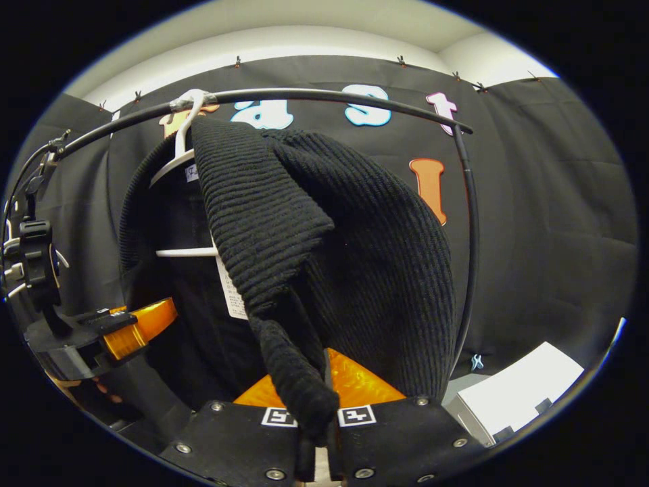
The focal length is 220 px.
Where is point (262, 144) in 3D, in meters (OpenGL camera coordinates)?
(-0.034, 0.064, -0.107)

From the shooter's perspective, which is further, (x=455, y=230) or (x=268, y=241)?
(x=455, y=230)

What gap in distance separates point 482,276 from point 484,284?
5.5 centimetres

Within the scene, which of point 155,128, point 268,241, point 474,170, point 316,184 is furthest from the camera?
point 474,170

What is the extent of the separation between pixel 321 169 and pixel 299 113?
0.812 meters

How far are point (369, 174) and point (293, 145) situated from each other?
4.8 centimetres

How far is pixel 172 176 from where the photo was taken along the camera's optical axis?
0.172 metres

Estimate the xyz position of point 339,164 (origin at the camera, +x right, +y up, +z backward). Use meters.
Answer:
(0.008, 0.047, -0.106)

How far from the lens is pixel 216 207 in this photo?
0.086 meters

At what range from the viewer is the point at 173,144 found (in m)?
0.155

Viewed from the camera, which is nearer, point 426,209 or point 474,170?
point 426,209

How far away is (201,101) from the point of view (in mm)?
145

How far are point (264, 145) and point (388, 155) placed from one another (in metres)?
0.787

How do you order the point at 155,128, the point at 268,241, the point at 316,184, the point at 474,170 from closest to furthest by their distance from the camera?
the point at 268,241
the point at 316,184
the point at 155,128
the point at 474,170

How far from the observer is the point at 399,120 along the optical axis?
75.0 centimetres

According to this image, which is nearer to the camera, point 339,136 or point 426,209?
point 426,209

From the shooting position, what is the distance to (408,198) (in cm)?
10.1

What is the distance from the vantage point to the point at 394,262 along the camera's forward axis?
10.8cm

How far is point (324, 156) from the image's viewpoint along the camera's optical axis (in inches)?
4.26

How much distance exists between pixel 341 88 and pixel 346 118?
19.2 centimetres

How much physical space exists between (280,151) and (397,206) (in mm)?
70

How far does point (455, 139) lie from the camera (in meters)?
0.302

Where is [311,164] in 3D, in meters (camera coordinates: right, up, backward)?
(-0.006, 0.046, -0.104)
